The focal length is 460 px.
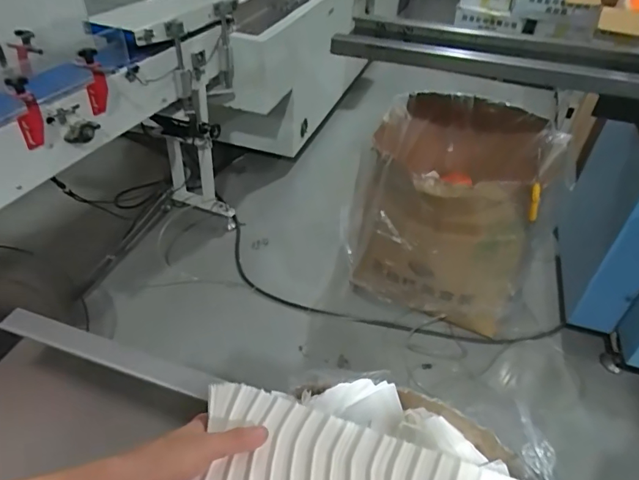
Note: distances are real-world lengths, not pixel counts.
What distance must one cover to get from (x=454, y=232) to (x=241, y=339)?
2.915 feet

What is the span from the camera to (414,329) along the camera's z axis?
1723mm

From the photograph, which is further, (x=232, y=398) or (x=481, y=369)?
(x=481, y=369)

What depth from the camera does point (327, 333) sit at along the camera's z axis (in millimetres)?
1758

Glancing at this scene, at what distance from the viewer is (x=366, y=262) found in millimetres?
1607

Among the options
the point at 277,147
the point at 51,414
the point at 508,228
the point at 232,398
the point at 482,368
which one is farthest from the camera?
the point at 277,147

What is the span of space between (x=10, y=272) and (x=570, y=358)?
6.254 ft

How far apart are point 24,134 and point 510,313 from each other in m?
1.601

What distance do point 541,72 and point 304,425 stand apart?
136.4cm

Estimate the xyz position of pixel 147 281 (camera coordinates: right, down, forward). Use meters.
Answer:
(-0.694, 0.166, 1.858)

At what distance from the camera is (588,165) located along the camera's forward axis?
186.3 cm

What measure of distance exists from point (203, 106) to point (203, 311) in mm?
926

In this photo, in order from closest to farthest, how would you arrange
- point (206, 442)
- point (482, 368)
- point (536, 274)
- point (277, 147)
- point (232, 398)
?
point (206, 442)
point (232, 398)
point (482, 368)
point (536, 274)
point (277, 147)

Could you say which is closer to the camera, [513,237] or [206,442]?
[206,442]

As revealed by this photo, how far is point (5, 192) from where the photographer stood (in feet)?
3.623

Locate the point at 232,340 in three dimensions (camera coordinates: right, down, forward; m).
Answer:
(-0.337, 0.386, 1.779)

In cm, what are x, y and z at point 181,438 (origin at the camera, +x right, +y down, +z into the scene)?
(-11.4, 16.4, 38.2)

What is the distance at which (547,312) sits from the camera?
206.9cm

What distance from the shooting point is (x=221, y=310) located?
1.836 meters

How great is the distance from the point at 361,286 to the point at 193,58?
1.048 metres

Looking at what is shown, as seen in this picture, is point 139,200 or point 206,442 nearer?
point 206,442

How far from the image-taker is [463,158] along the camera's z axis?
6.286 feet

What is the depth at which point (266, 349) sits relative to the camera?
1.746 meters
